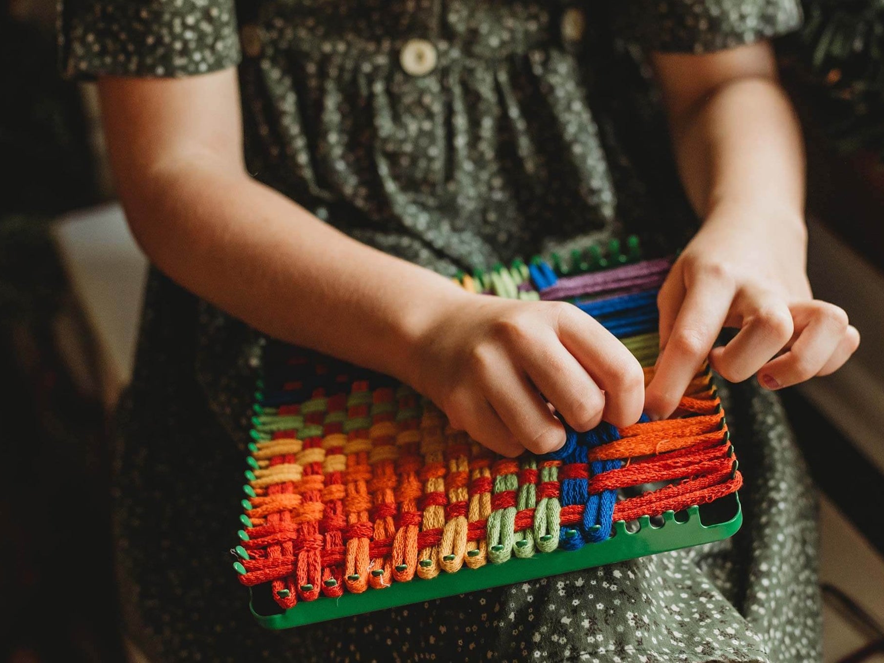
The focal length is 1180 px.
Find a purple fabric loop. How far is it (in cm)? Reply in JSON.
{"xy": [611, 280], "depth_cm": 49.4}
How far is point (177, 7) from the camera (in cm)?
49.3
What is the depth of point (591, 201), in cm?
55.3
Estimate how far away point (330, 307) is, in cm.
47.7
